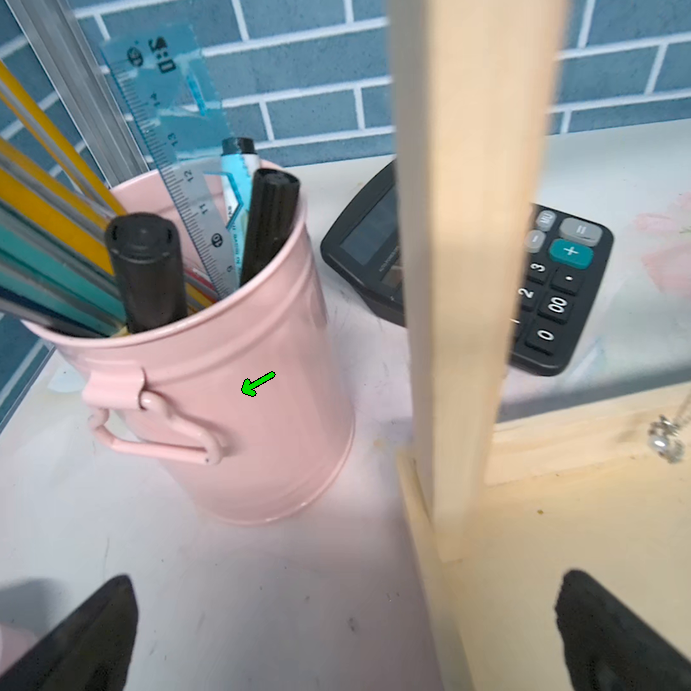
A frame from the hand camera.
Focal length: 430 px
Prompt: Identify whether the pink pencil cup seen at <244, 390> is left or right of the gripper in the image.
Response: Left.

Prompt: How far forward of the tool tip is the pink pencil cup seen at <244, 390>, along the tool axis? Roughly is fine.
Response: 5 cm.

